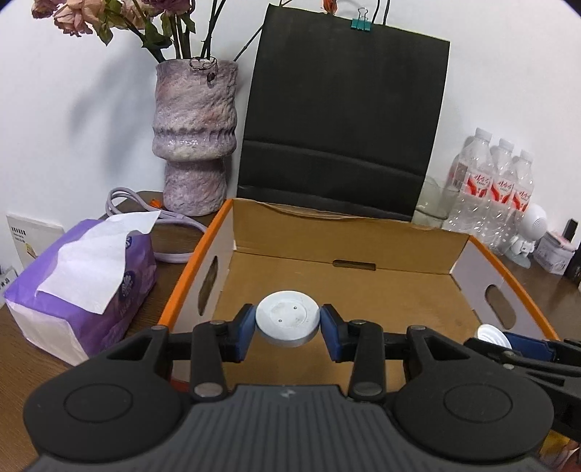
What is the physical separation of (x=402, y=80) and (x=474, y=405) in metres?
0.36

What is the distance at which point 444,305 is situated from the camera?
296 mm

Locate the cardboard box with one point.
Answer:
(338, 305)

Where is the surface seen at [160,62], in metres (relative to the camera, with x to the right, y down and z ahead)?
(-0.182, -0.258, 0.290)

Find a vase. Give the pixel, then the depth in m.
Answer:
[196,138], 0.343 m

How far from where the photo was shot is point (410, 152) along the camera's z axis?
326 millimetres

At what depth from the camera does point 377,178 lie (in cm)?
35.3

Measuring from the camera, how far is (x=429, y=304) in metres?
0.30

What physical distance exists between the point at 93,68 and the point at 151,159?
0.930 ft

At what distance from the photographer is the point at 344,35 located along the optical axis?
0.27m

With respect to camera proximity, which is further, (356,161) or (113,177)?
(113,177)

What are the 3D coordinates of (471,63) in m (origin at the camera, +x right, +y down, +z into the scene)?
(0.334, -0.332, 0.327)

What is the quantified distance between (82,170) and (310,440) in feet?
2.39

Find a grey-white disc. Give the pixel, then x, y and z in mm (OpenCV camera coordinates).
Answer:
(288,321), at (0, 42, 143)

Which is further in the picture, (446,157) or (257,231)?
(446,157)

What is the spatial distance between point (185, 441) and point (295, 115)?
0.35 m

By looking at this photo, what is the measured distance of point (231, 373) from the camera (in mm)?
196

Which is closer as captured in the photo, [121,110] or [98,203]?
[121,110]

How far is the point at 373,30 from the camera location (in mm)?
266

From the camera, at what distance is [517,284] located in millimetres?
223
